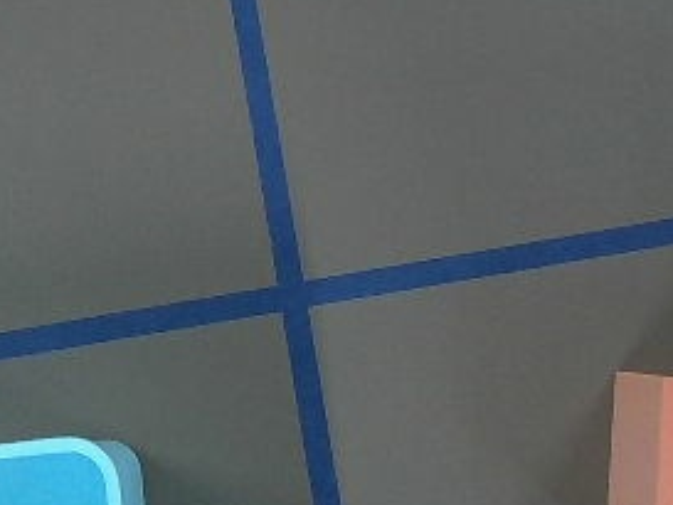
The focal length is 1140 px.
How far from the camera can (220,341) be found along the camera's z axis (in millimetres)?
433

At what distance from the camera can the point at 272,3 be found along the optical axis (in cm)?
44.0

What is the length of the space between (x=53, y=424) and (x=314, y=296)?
0.353ft

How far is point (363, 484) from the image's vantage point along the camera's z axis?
1.411ft

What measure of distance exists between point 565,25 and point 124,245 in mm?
191

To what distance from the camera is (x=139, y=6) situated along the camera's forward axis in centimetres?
43.9

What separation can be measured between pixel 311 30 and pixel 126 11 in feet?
0.237

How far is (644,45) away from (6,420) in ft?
0.926

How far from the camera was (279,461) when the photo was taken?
430 millimetres

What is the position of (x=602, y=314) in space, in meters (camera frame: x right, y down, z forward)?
(0.101, 0.023, 0.437)

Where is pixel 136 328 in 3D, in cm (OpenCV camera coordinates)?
(-7.5, 2.8, 43.2)

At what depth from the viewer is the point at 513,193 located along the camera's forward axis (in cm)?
43.9

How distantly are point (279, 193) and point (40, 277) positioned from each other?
3.75 inches

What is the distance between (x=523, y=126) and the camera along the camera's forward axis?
1.446ft

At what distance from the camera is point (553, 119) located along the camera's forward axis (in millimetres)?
441

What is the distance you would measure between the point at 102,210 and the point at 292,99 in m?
0.084

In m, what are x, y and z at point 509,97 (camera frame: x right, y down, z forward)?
(0.067, -0.060, 0.441)

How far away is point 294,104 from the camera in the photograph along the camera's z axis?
439mm
